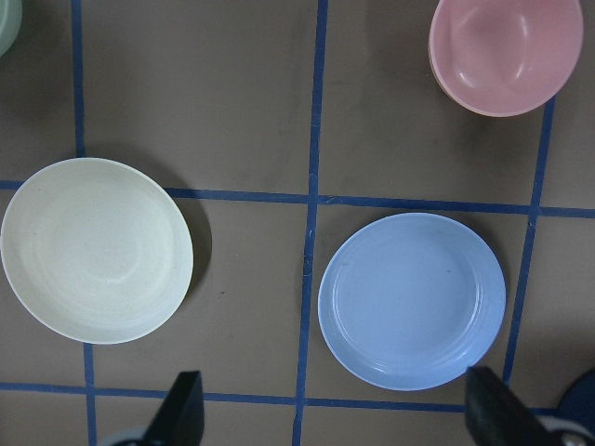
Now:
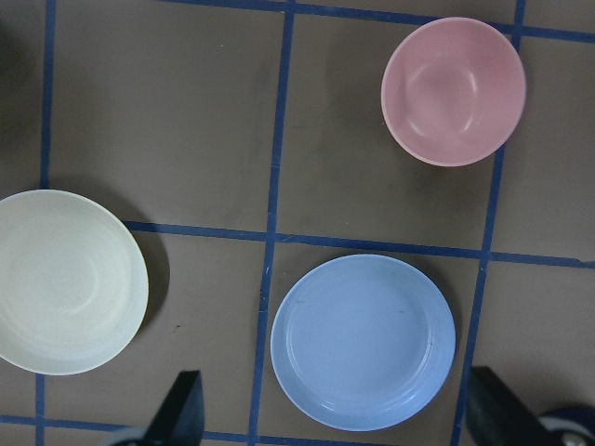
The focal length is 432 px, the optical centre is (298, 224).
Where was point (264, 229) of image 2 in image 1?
[306, 192]
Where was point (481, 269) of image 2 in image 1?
[530, 225]
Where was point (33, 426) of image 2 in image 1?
[84, 395]
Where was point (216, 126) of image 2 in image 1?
[253, 86]
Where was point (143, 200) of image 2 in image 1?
[182, 166]
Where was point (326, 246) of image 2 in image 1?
[370, 207]
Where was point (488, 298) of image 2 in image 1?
[537, 254]
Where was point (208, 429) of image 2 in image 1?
[256, 393]
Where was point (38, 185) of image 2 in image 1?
[75, 154]
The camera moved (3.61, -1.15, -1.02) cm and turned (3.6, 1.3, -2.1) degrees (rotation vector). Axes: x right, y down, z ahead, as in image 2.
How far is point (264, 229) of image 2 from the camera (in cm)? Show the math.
Match in image 1: (306, 192)
Lens distortion: small
Without the rotation = (306, 192) rotated by (-3.6, -1.3, 2.1) degrees = (297, 219)
Disparity in x = 297 - 264 = 33 px
Pixels from centre = 297 - 298 = -1 px
Depth = (focal length * move right - pixels from centre * move ahead) / disparity = (432 * 3.61 - (-1) * (-1.02)) / 33 = (1559.52 - 1.02) / 33 = 1558.5 / 33 = 47.2 cm
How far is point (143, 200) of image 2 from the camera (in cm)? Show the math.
Match in image 1: (182, 166)
Lens distortion: small
Without the rotation = (182, 166) rotated by (-3.6, -1.3, 2.1) degrees = (174, 189)
Disparity in x = 174 - 143 = 31 px
Pixels from centre = 174 - 298 = -124 px
Depth = (focal length * move right - pixels from centre * move ahead) / disparity = (432 * 3.61 - (-124) * (-1.02)) / 31 = (1559.52 - 126.48) / 31 = 1433.04 / 31 = 46.2 cm
